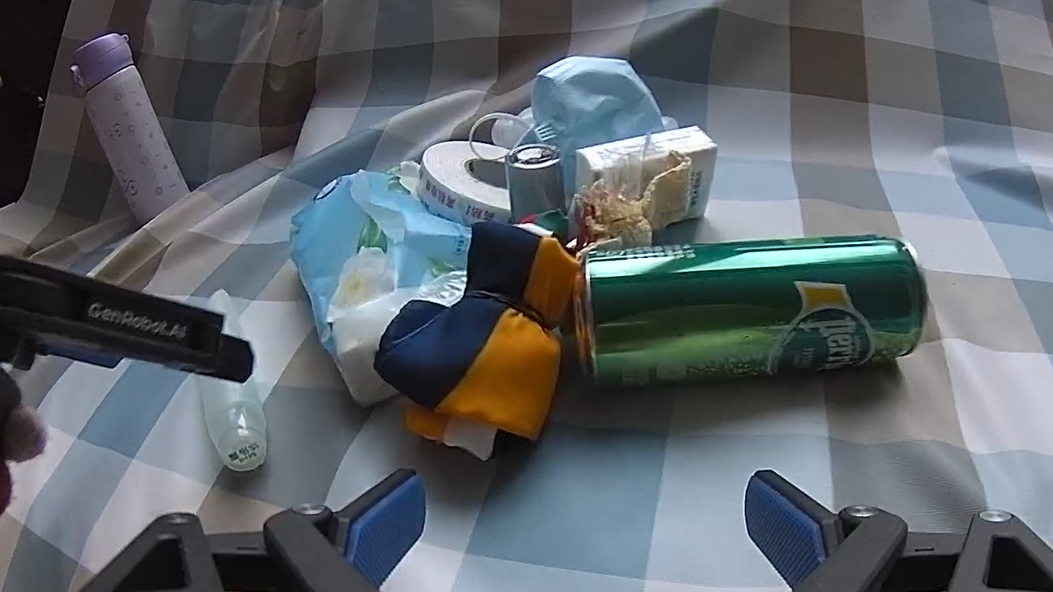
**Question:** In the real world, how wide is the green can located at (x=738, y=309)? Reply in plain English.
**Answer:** The green can located at (x=738, y=309): about 2.1 in.

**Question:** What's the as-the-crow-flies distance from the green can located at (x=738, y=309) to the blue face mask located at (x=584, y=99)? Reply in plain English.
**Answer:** About 6.6 in, straight-line.

